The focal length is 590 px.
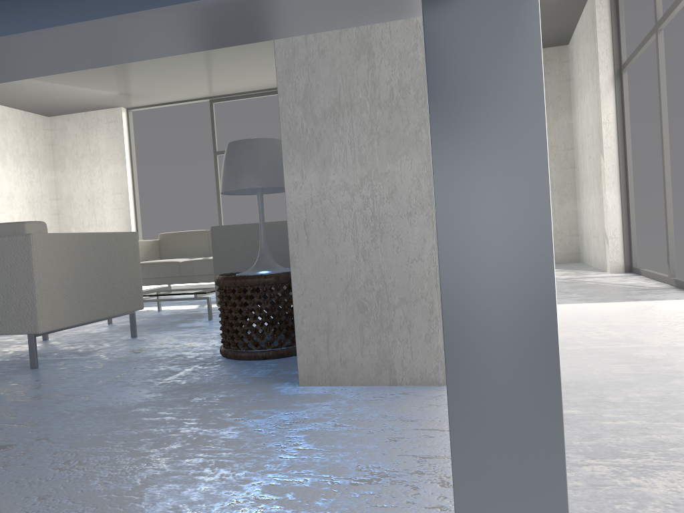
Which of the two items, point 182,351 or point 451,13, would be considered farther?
point 182,351

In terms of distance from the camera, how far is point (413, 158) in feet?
6.02

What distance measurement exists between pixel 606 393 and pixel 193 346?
76.1 inches

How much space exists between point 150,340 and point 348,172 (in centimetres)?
183

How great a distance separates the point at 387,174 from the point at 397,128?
143 mm

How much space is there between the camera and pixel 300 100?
191 cm

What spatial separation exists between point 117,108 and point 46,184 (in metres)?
1.49

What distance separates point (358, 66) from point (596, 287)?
9.95 feet

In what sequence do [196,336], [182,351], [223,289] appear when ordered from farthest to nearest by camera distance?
[196,336]
[182,351]
[223,289]

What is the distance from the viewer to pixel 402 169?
184 centimetres

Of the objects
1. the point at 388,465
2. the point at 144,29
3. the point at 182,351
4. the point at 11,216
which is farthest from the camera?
the point at 11,216

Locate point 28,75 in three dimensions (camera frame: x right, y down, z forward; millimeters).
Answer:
(-398, -230, 753)

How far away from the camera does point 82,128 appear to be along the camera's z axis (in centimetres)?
840

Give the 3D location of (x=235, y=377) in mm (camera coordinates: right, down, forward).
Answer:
(-390, 442, 2169)

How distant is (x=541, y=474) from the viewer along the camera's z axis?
537 mm

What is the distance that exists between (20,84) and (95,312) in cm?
517

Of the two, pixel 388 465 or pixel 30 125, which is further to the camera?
pixel 30 125

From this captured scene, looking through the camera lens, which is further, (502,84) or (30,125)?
(30,125)

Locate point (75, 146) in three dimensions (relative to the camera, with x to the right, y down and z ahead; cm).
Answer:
(-381, -157, 845)

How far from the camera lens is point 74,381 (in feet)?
7.50

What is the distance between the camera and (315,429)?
151 cm

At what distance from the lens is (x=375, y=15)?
2.06 feet

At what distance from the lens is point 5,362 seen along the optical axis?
2.83 m
